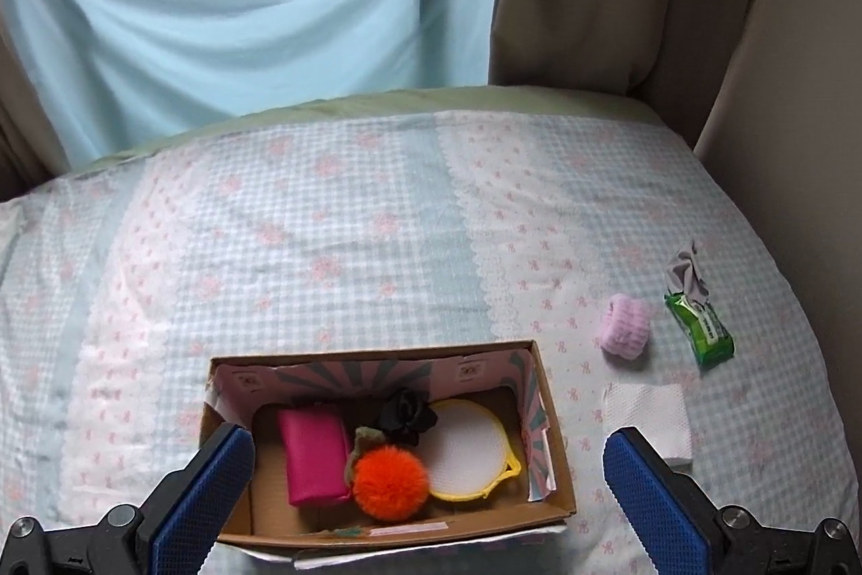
Q1. In standard image coordinates, is the x value of the pink fuzzy roll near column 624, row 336 greater than half the image width?
A1. Yes.

Q2. If a finger tracing straight across the picture must touch the pink fuzzy roll before the orange pompom, does it start from the left or right?
A2. Right.

Q3. If the image is turned a quarter turn counterclockwise, does the green wet-wipe pack end up lower or higher than the orange pompom?
A3. Higher.

Q4. Panning a tight window horizontally from the green wet-wipe pack toward the magenta pouch: is that a pan to the left or right?
A4. Left.

